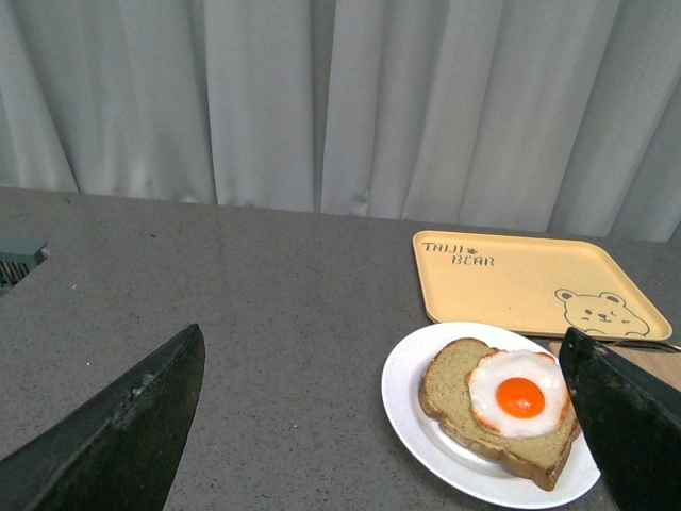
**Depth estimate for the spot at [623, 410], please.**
79 mm.

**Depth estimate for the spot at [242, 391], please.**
424 mm.

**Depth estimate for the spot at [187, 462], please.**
358 mm.

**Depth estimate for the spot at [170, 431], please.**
82 mm.

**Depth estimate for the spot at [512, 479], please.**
344 mm.

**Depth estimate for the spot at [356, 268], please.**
620 mm.

